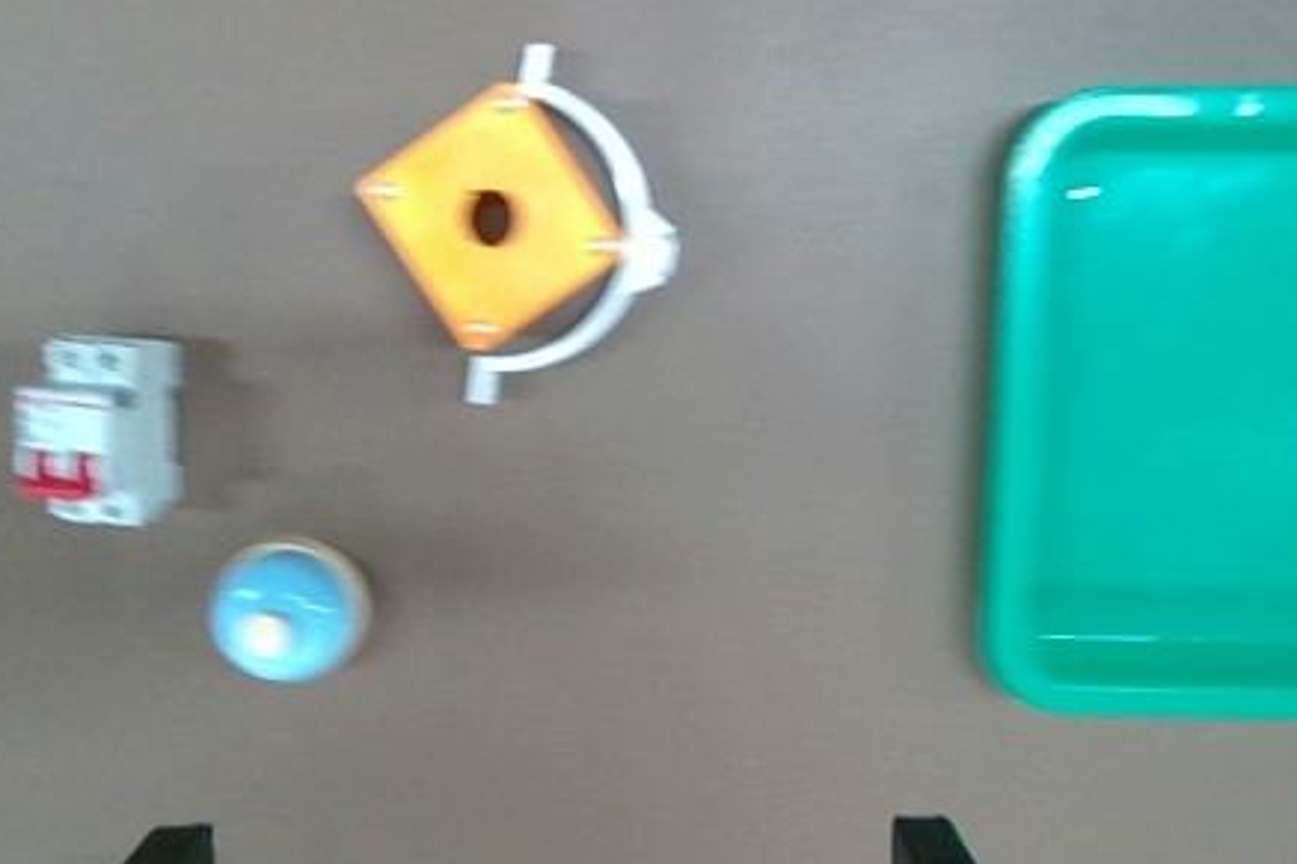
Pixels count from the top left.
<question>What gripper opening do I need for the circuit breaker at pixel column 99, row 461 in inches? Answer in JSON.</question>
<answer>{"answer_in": 2.7}</answer>
